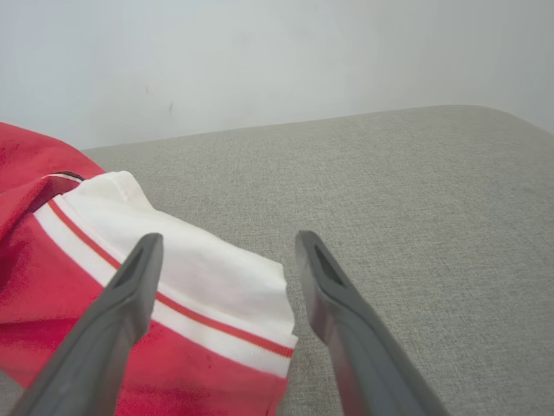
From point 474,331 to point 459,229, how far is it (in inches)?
3.27

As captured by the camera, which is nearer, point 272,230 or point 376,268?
point 376,268

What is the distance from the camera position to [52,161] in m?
0.227

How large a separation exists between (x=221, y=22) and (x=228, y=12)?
16mm

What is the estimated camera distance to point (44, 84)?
53.8 centimetres

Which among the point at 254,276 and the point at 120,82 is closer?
the point at 254,276

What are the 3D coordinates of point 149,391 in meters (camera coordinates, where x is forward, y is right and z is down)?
(0.140, -0.058, 0.084)

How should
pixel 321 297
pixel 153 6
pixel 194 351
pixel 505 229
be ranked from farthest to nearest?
pixel 153 6
pixel 505 229
pixel 194 351
pixel 321 297

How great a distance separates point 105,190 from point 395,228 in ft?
0.630

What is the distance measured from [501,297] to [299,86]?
0.479 meters

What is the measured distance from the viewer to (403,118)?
16.88 inches

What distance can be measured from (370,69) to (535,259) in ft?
1.487

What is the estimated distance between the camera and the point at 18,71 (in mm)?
523

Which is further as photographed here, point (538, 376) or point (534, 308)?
point (534, 308)

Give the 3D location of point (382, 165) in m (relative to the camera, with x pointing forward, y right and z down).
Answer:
(0.315, 0.095, -0.038)

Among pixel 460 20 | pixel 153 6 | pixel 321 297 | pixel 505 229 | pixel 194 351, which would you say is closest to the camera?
pixel 321 297

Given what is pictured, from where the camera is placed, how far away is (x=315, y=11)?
0.534m

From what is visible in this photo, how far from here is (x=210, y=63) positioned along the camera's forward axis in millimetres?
554

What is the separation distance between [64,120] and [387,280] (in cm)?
61.5

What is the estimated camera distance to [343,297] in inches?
3.29

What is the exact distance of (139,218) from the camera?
0.540 ft

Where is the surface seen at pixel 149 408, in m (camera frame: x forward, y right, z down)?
(0.139, -0.058, 0.092)

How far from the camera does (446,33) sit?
0.568m
